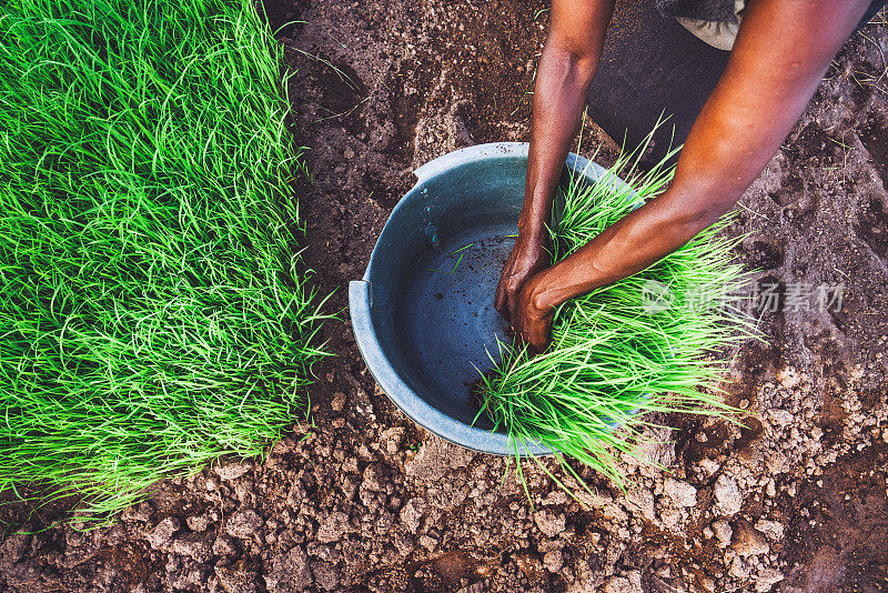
Q1. Estimate depth: the basin handle seen at column 470, row 158.
A1. 23.8 inches

Q2. Point column 844, row 232 vs the bundle of seedlings seen at column 622, row 337: is the first one farther from the camera? Answer yes or no.
A2. yes

Q3. Estimate how far from the lens point column 796, row 471 is.
A3. 28.7 inches

